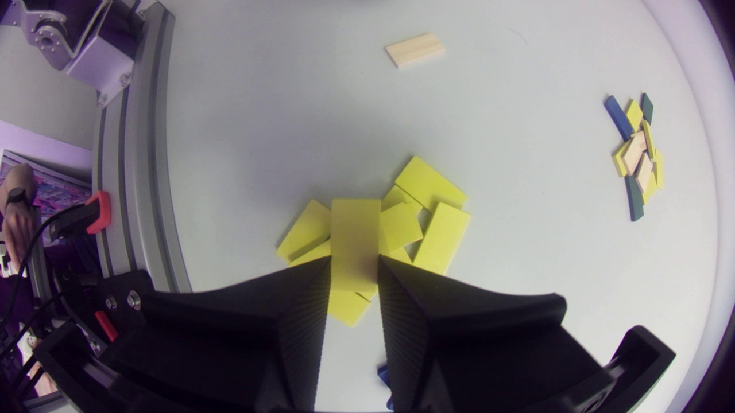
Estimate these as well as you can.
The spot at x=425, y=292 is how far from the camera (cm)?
6.8 cm
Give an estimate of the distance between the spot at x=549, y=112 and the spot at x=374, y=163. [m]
0.143 m
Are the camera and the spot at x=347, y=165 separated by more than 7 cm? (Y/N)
Y
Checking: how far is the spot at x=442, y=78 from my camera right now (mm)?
163 mm
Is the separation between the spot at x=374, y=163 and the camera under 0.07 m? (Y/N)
N
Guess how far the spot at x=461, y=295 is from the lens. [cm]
6.2 cm
